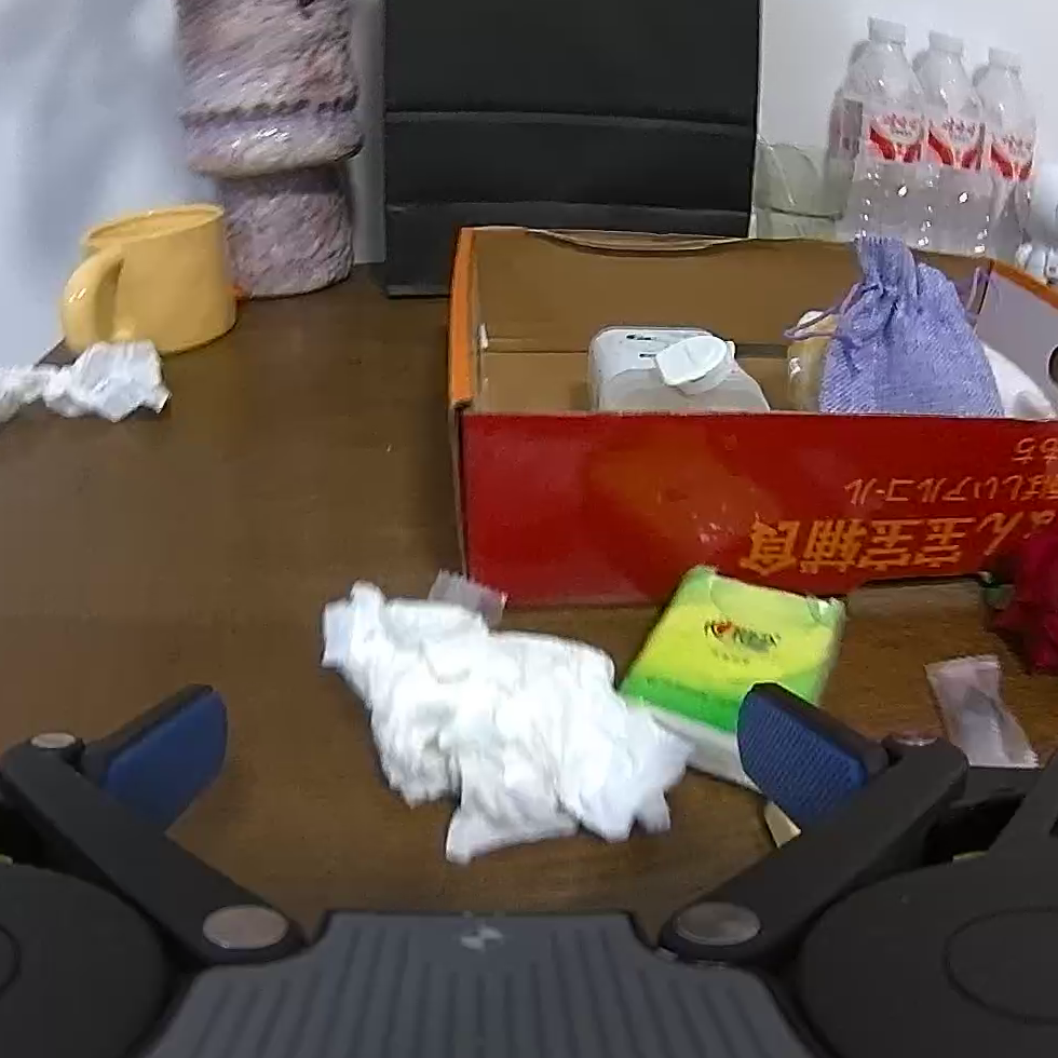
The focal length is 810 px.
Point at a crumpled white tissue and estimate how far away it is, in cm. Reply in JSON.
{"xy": [511, 721], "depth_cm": 18.0}
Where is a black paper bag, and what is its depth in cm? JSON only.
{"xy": [570, 63], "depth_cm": 47.4}
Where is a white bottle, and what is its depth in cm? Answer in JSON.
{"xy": [667, 370], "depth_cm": 30.7}
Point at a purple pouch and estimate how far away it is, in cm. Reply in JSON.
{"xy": [905, 349], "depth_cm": 30.2}
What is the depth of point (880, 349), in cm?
30.5
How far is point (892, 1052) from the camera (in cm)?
4.1
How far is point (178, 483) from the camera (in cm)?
33.2
